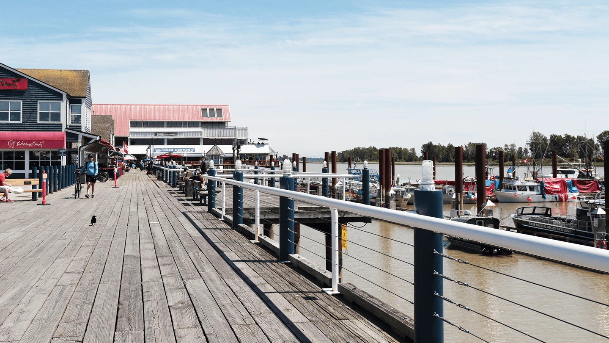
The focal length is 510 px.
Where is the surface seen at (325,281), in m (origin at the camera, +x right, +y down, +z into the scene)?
(0.21, 1.08, 5.02)

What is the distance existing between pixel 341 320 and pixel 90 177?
15.4 m

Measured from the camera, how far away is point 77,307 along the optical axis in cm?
440

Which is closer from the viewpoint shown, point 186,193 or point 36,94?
point 186,193

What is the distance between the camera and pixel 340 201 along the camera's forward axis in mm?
4492

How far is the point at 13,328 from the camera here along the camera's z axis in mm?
3803

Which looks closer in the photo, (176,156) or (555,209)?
(555,209)

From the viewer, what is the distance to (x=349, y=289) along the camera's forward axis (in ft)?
14.9

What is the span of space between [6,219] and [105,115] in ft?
163

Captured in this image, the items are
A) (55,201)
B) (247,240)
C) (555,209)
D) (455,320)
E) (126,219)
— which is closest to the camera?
(247,240)

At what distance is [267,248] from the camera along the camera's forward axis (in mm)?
7293

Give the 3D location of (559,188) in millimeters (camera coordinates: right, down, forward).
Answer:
(25131, 1687, 50312)

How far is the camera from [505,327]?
13.2m

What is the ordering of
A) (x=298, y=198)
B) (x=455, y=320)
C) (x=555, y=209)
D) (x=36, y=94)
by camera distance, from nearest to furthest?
1. (x=298, y=198)
2. (x=455, y=320)
3. (x=36, y=94)
4. (x=555, y=209)

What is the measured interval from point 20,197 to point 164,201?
19.2ft

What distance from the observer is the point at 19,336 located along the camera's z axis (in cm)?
363

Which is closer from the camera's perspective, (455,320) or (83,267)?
(83,267)

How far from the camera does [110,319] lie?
4043 millimetres

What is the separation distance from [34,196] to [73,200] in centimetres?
119

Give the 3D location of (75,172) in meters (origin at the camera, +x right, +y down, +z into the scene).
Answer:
(-9.84, 0.05, 21.95)

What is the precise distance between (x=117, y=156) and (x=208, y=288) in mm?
38079

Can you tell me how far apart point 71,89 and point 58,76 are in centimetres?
248

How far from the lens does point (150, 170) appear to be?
4156cm
